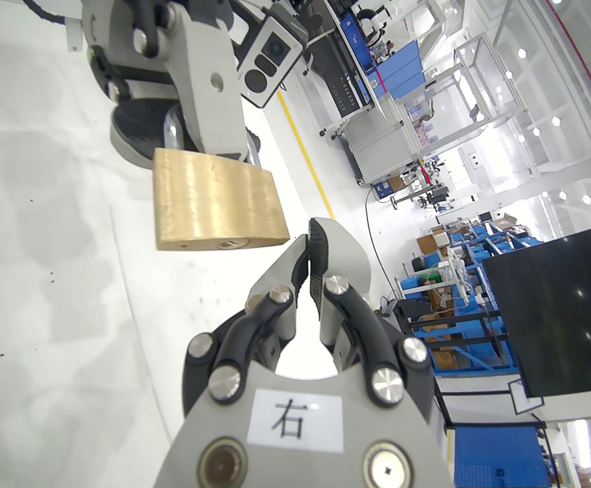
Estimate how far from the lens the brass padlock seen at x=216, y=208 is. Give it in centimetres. 7.0 cm
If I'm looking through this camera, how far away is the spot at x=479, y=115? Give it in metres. 2.515 m
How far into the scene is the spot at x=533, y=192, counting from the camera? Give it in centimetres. 456.2 cm
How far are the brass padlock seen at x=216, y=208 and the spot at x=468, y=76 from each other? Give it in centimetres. 358.7 cm
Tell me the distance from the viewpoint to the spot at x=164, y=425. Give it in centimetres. 21.7 cm
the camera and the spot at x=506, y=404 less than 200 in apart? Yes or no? yes
